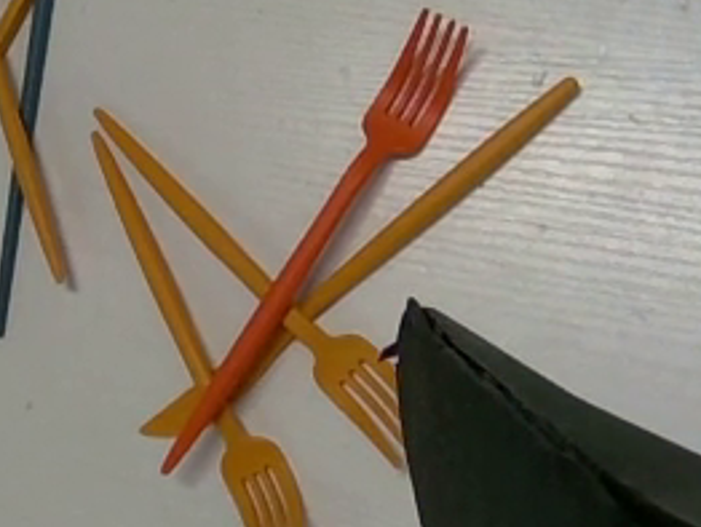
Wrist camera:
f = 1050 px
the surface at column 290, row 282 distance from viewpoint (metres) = 0.35
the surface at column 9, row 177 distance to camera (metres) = 0.41
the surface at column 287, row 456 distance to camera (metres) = 0.36
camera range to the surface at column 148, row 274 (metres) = 0.37
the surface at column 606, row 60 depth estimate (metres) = 0.34
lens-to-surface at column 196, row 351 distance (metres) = 0.37
